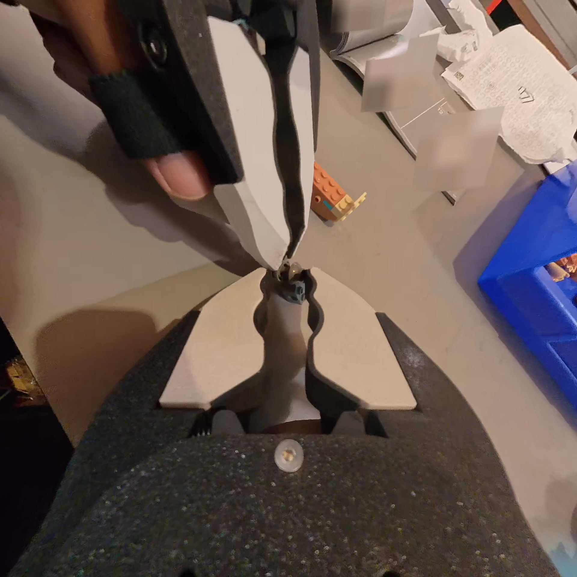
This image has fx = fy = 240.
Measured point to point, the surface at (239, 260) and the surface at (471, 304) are 0.210m apart.
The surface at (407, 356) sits 0.077m from the camera.
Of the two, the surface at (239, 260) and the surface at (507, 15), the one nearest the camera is the surface at (239, 260).
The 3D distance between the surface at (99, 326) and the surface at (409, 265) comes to 0.217m.
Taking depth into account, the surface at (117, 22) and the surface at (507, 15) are 1.887m apart.
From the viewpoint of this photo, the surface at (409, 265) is 0.205m away.
